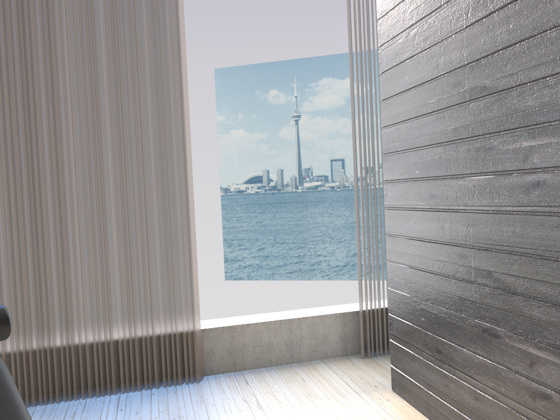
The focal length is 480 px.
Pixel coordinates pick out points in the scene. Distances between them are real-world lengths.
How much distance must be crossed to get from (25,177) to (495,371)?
2.18m

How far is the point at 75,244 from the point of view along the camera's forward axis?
239 cm

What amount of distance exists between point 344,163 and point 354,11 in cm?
2900

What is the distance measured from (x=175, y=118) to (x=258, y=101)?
31.0m

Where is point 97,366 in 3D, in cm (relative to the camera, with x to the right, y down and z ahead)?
(-91, 78, 242)

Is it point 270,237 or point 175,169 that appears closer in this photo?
point 175,169

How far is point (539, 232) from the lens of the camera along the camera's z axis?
140cm

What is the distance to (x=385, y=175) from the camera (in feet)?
7.52

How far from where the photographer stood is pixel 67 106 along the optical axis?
237 centimetres

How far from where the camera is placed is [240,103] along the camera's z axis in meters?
33.1

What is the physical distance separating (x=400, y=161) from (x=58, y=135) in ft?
5.36

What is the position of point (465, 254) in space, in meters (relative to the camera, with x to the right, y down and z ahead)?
(0.66, 0.16, 1.74)

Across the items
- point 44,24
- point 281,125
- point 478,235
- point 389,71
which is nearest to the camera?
point 478,235

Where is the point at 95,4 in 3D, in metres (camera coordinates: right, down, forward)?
(-0.92, -1.02, 2.41)

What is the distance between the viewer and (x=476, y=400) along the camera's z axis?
1724 millimetres

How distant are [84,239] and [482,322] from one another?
1.84m

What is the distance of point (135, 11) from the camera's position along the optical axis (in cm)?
244

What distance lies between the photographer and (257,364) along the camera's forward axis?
2723 millimetres

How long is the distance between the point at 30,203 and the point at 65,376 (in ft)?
2.85

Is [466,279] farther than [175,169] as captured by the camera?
No

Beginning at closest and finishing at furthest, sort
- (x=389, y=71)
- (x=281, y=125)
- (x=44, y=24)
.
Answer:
1. (x=389, y=71)
2. (x=44, y=24)
3. (x=281, y=125)

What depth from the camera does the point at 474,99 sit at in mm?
1651

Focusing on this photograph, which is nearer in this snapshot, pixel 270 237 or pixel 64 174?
pixel 64 174
